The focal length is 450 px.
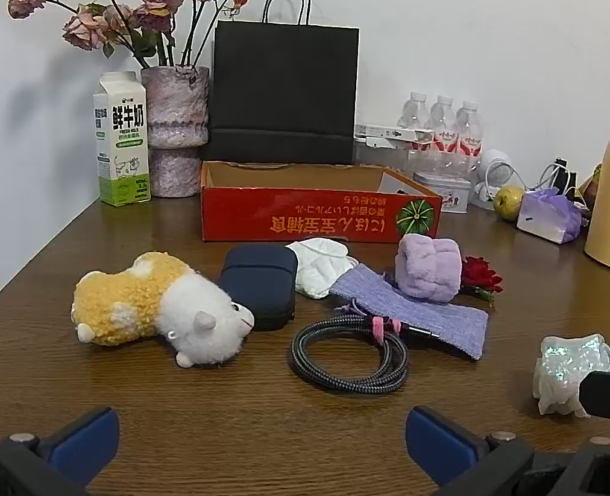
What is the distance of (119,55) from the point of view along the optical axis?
31.51 inches

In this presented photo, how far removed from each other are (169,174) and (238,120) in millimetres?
158

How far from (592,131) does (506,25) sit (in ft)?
1.200

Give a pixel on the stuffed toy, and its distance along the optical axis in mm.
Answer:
[160, 312], 319 mm

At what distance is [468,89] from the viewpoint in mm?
916

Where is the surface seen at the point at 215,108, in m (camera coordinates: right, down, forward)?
(-0.154, -0.251, 0.765)

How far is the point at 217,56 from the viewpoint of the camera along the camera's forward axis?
738 mm

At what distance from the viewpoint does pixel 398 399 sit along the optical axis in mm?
294

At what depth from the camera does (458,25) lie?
86.6cm

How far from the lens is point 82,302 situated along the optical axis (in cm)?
30.4

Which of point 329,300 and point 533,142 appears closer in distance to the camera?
point 329,300

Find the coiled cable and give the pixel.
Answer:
[350, 353]

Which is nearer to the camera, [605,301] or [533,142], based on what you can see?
[605,301]

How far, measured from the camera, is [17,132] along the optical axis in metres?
0.811

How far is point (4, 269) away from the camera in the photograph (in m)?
0.903

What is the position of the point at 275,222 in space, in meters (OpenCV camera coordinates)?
(-0.037, -0.032, 0.580)

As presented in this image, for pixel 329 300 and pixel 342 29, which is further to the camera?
pixel 342 29

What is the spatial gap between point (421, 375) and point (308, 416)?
102mm

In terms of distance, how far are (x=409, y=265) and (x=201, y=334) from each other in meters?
0.216
